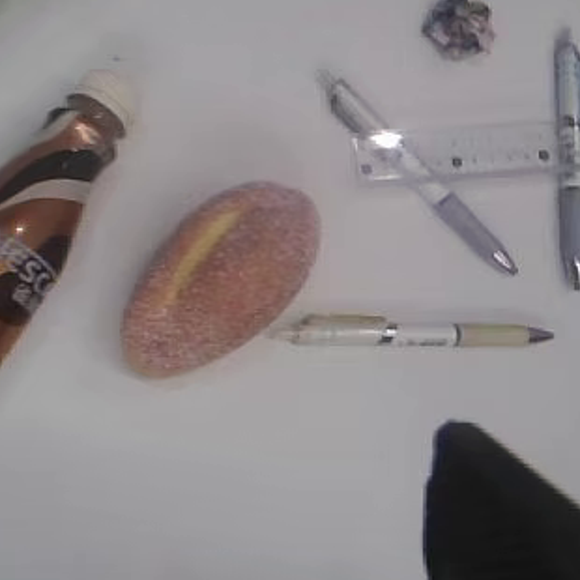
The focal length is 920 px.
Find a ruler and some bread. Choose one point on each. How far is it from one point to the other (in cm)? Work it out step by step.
Ruler: at (498, 148), depth ≈ 49.2 cm
Bread: at (236, 261), depth ≈ 39.7 cm
Difference across the image ≈ 15.6 cm
Depth difference = 49.2 − 39.7 = 9.5 cm
Total distance = √(difference across the image² + depth difference²) = √(15.6² + 9.5²) = 18.3 cm
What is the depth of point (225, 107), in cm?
47.7
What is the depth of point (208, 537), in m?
0.433
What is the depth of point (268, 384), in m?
0.452
